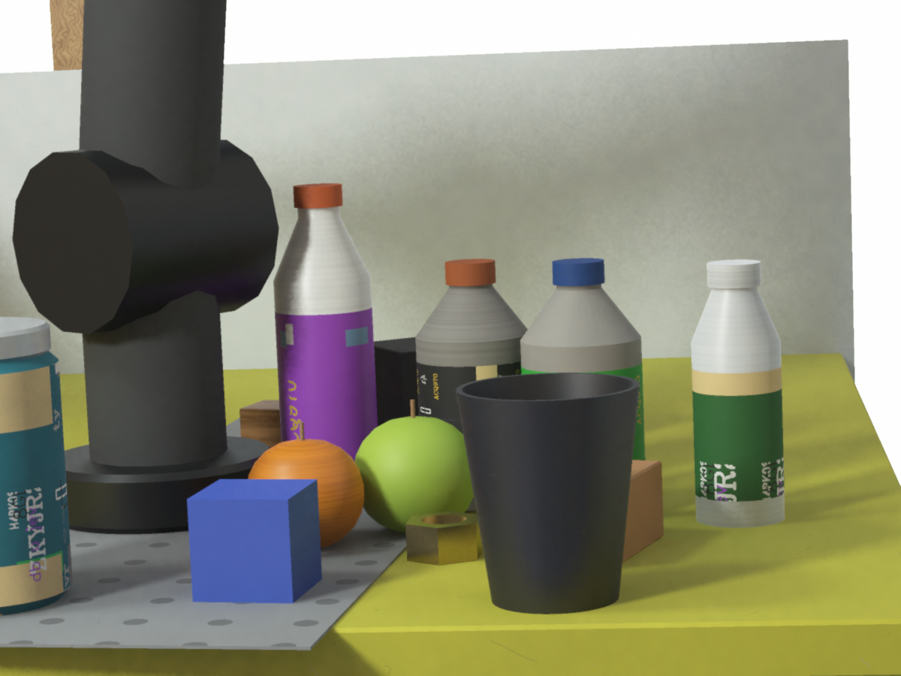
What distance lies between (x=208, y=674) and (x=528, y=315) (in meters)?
0.903

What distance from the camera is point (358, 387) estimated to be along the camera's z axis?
4.880 ft

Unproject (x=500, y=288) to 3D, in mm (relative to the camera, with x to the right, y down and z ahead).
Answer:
(42, -41, 2047)

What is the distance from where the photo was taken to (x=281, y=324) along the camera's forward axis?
1.488 m

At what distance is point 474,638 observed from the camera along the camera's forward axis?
1.168m

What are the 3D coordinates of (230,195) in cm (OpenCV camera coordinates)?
(-12.9, -8.4, 143.3)

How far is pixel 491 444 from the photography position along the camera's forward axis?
1175mm

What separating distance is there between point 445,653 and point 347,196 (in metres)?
0.924

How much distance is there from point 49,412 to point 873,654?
42.4 centimetres

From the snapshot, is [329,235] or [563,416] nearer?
[563,416]

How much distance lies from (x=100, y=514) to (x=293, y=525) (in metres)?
0.220

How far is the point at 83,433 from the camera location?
5.841 ft

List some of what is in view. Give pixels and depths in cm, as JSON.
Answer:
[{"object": "cup", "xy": [551, 485], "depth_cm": 116.8}, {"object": "bottle", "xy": [737, 402], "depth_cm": 135.4}]

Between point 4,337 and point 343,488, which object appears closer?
point 4,337

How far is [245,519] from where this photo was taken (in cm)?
122.2

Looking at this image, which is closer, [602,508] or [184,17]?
[602,508]

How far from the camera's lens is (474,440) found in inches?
46.63

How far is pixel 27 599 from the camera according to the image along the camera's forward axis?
4.008 ft
